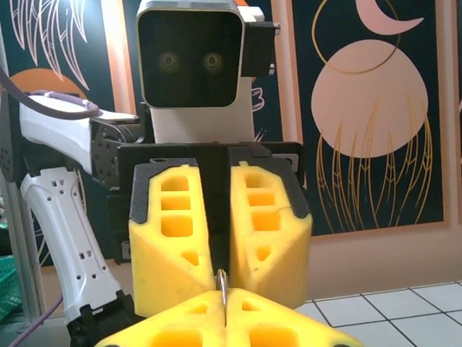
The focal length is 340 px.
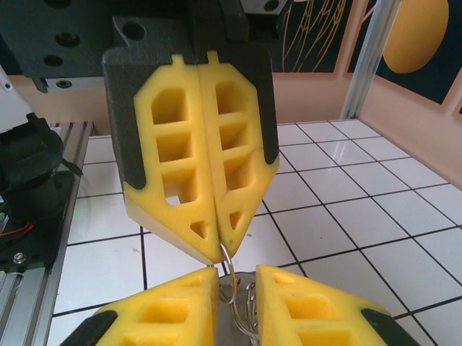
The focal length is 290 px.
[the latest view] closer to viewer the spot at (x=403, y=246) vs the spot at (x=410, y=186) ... the spot at (x=403, y=246)
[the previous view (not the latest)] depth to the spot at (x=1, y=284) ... 0.708 m
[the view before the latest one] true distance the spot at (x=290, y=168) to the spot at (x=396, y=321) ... 0.575 m
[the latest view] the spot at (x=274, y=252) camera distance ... 0.399 m
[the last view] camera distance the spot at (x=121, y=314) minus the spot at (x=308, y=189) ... -0.461 m
